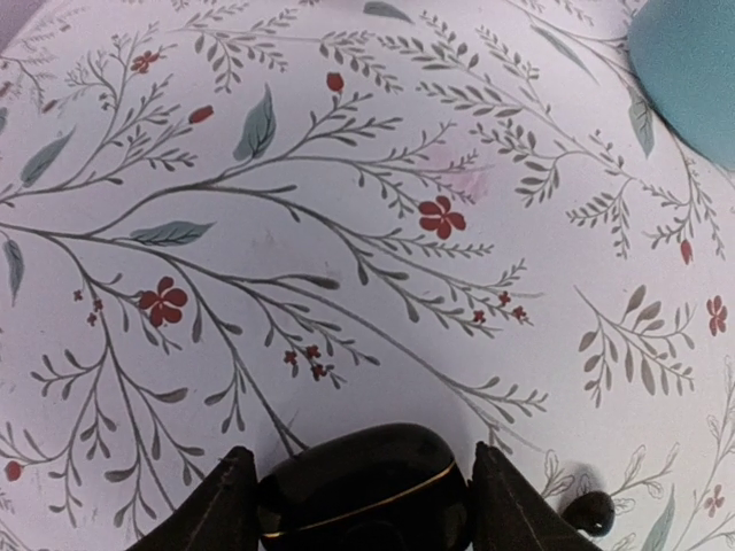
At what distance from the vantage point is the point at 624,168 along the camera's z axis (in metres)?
0.130

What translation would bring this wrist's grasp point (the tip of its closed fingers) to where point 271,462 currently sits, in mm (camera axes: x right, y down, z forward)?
(-26, 3, 6)

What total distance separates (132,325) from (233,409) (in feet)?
0.137

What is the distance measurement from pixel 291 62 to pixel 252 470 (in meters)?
0.139

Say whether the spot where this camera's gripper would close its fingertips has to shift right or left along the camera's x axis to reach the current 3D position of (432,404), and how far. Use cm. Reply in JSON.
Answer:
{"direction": "right", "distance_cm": 1.9}

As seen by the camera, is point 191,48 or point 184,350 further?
point 191,48

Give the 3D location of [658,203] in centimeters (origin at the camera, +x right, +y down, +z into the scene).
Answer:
(12.0, -2.7, 12.7)

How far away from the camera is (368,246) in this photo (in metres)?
0.117

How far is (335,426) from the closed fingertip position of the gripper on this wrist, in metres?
0.015

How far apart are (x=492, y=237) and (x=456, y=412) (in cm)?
5.5

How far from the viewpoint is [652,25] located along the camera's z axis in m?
0.117

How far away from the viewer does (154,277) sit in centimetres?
11.1

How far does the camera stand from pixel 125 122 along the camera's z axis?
0.412 ft

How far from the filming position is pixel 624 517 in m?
0.097

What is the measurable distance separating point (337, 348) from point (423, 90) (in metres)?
0.096

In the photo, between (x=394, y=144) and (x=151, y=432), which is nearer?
(x=151, y=432)

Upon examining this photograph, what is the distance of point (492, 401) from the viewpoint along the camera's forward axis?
0.350 feet

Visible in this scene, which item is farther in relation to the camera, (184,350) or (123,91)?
(123,91)

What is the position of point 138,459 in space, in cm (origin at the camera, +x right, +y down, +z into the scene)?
(-6.9, 5.8, 9.7)

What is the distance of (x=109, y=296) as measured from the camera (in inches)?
4.29

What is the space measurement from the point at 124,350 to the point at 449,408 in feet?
0.329

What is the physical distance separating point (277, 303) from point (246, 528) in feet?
0.209

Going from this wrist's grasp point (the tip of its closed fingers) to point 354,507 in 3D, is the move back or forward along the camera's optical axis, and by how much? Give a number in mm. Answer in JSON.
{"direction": "back", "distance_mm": 17}

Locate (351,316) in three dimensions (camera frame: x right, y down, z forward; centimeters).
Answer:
(-0.3, 1.3, 11.1)

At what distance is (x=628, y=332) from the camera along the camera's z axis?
0.113 m
